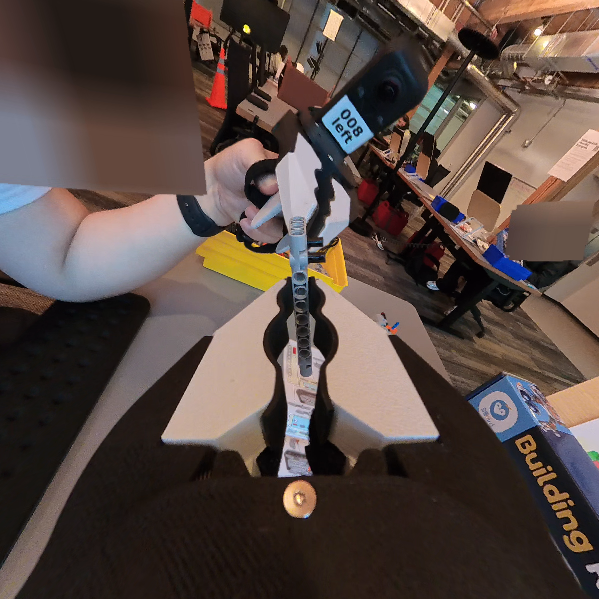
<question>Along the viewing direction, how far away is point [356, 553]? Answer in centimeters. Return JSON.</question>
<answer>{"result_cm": 4.3}</answer>
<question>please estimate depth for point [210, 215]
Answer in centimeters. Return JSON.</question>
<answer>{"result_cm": 29.5}</answer>
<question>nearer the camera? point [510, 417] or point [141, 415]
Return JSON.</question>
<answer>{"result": "point [141, 415]"}</answer>
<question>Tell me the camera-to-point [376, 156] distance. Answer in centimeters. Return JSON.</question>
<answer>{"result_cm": 455.6}</answer>
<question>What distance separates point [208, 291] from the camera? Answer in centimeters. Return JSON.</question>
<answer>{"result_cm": 51.9}</answer>
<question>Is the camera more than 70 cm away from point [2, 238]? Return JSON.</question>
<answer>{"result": false}</answer>
